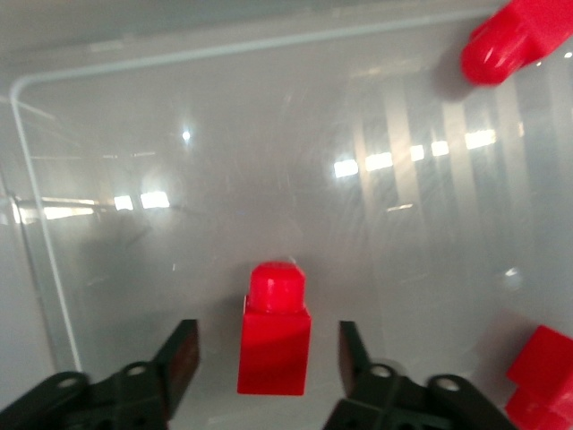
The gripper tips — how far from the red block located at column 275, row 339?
14 millimetres
